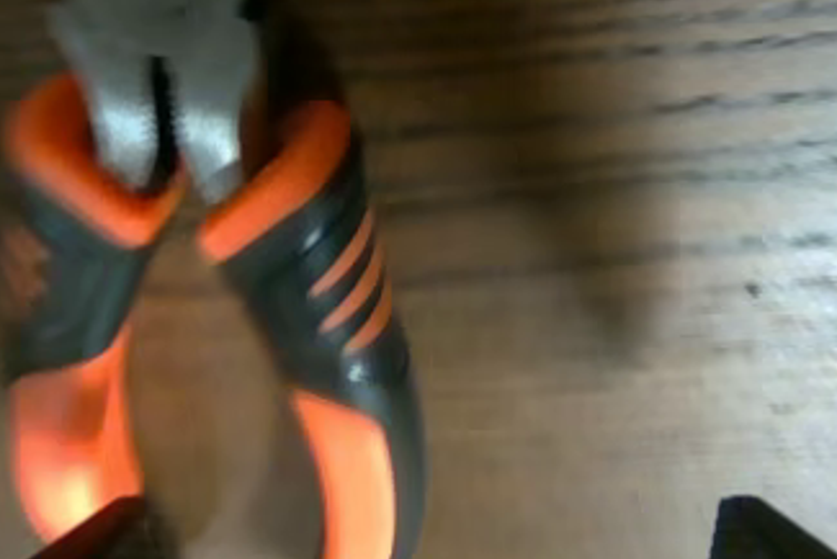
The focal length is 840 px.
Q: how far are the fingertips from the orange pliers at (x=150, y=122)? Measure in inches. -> Roughly 2.1 inches
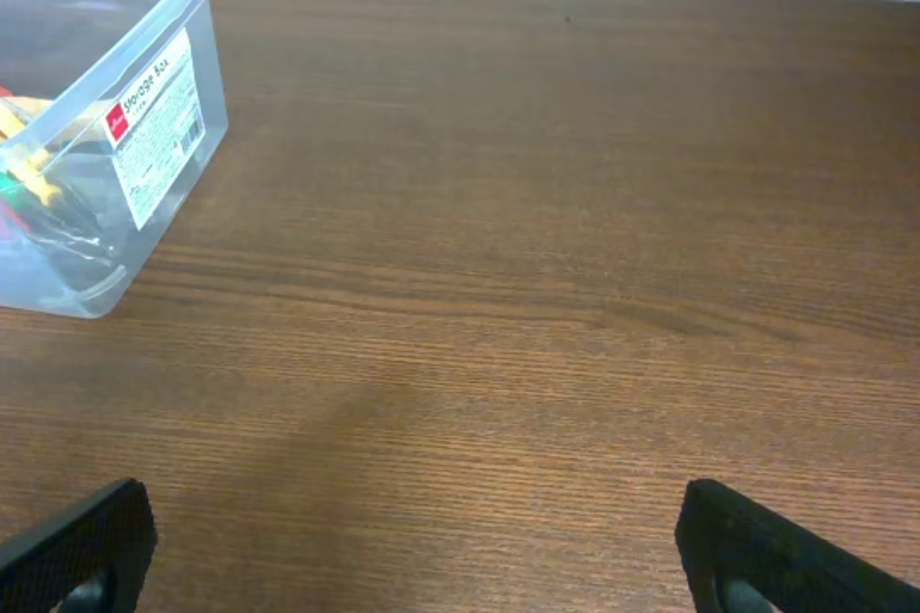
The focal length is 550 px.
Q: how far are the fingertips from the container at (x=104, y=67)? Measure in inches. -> Roughly 7.9 inches
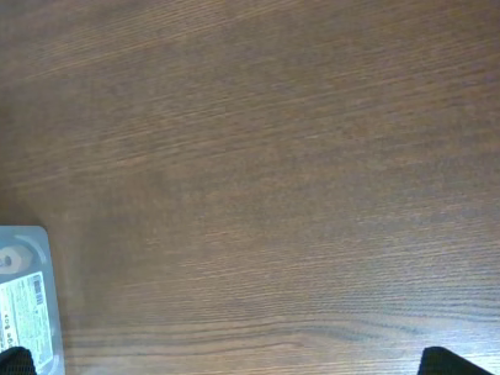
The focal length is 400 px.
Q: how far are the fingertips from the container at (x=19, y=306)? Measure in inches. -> Roughly 10.9 inches
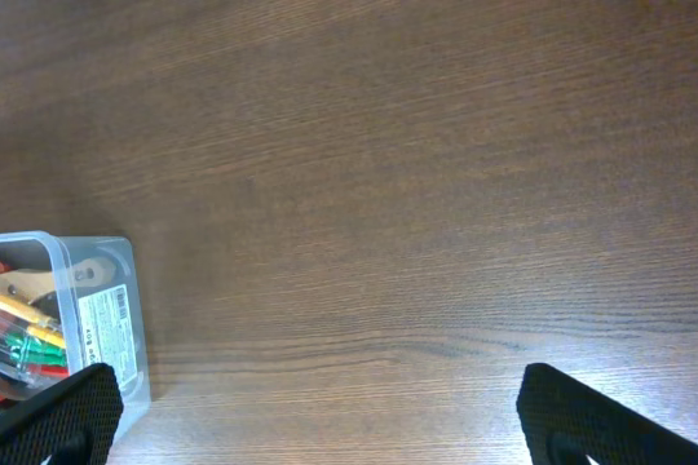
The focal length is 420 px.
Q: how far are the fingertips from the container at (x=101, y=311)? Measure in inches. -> Roughly 11.0 inches
